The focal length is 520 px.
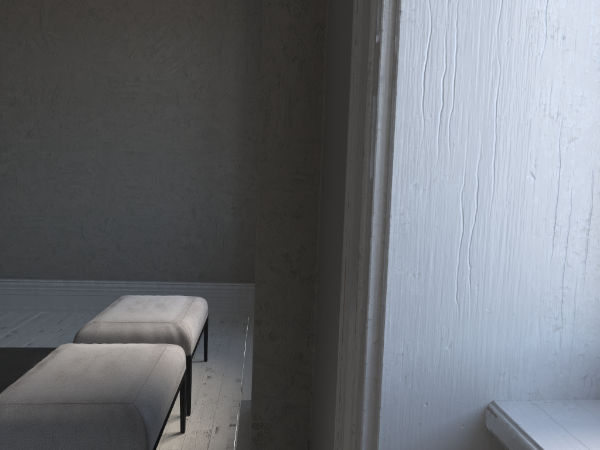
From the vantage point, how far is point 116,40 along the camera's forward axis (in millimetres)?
4391

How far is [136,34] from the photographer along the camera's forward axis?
440cm

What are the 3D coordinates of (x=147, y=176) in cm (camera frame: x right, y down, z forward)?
(-152, -42, 451)

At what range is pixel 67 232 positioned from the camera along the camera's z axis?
4.48 m

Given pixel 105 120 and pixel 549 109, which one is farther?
pixel 105 120

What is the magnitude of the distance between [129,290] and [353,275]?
13.5ft

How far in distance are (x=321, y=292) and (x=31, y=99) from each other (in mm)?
3922

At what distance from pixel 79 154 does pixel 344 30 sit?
3.83m

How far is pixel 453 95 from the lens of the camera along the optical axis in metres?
0.73

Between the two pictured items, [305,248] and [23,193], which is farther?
[23,193]

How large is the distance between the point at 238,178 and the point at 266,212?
3055 millimetres

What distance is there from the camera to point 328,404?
1.32 metres

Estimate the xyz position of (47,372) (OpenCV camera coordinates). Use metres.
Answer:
(-1.02, 0.55, 1.93)

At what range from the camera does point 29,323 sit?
415cm

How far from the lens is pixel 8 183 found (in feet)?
14.4

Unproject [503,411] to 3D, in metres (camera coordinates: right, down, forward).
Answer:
(0.26, 0.27, 0.74)

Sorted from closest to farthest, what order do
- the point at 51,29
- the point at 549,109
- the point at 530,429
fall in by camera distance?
the point at 530,429
the point at 549,109
the point at 51,29

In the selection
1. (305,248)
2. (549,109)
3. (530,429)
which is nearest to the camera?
(530,429)

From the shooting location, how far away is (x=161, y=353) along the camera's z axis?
223 cm

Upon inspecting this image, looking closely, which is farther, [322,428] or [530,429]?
[322,428]

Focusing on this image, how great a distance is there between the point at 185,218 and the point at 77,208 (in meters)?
0.91

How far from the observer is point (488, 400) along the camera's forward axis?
2.55ft

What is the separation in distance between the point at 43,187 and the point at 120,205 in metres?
0.65
